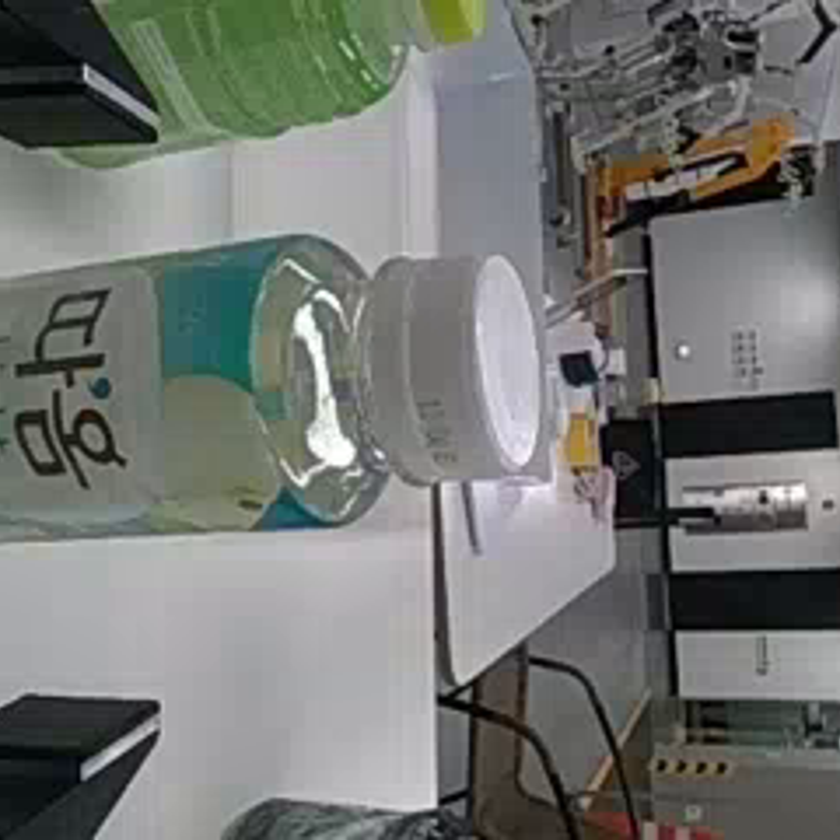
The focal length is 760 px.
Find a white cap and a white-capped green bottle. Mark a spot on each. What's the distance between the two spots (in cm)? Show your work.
White cap: pixel (456, 372), depth ≈ 13.2 cm
White-capped green bottle: pixel (197, 393), depth ≈ 12.5 cm
Offset in the image plane ≈ 4.2 cm
Depth offset = 13.2 - 12.5 = 0.7 cm
Total distance = sqrt(offset in the image plane^2 + depth offset^2) = sqrt(4.2^2 + 0.7^2) = 4.3 cm
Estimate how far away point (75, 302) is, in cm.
13.3
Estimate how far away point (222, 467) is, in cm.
12.8
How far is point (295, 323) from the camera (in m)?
0.128
